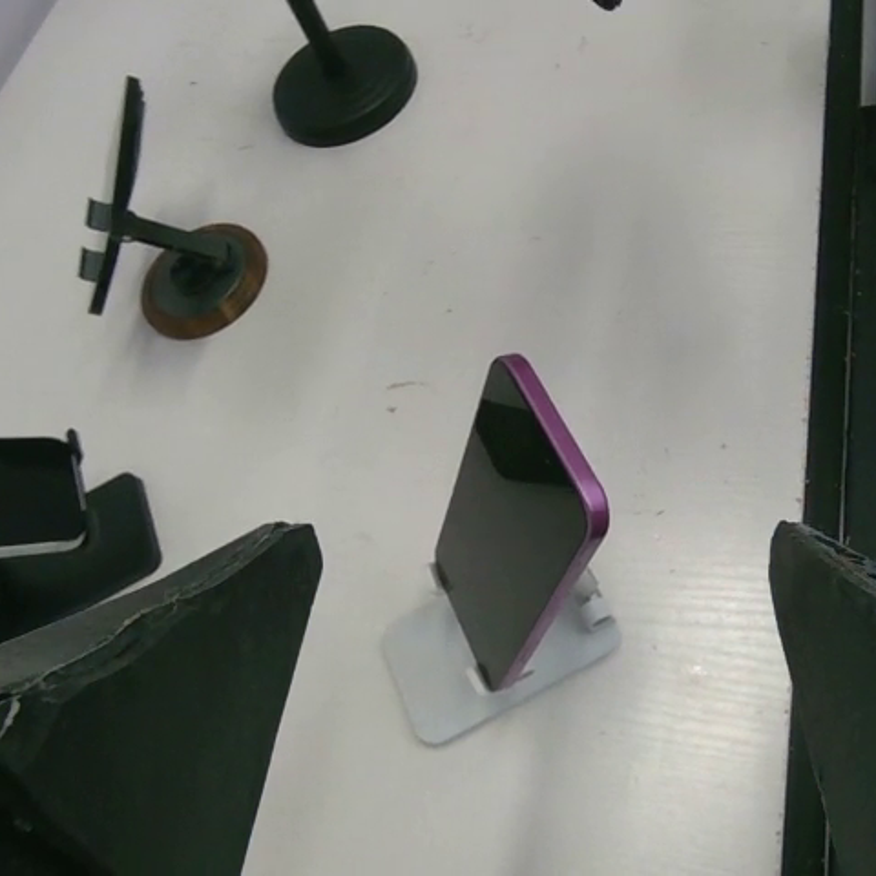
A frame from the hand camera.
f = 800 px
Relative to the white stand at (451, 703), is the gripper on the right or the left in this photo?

Right.

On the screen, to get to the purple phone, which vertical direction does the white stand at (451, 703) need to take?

Up.

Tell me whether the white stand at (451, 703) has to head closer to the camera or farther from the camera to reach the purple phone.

Closer.

